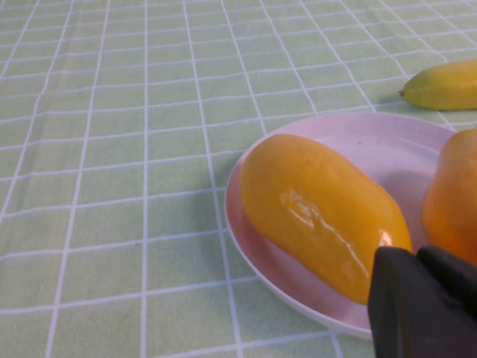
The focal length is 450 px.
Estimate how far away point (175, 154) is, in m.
0.351
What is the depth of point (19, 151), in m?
0.362
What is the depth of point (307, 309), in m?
0.221
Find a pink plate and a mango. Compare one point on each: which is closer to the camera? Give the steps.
Pink plate: at (395, 148), depth ≈ 33.7 cm
Mango: at (307, 198), depth ≈ 23.3 cm
Compare the depths: 23.3 < 33.7
Closer: mango
